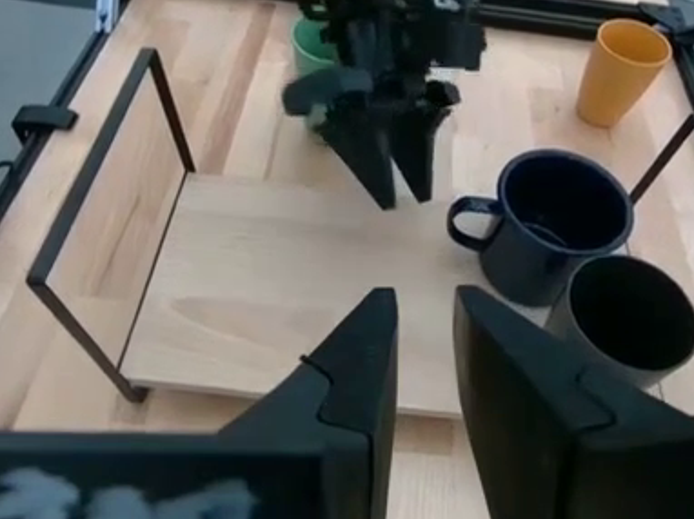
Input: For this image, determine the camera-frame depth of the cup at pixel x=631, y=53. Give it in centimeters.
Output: 65.3 cm
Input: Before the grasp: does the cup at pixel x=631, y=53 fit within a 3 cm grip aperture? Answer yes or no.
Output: no
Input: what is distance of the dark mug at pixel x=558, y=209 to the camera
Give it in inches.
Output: 19.7 in
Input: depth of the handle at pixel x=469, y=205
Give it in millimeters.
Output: 455 mm
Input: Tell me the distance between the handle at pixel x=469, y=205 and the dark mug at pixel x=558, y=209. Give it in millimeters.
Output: 95 mm
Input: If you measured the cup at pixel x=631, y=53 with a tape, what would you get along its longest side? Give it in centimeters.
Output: 11.6 cm
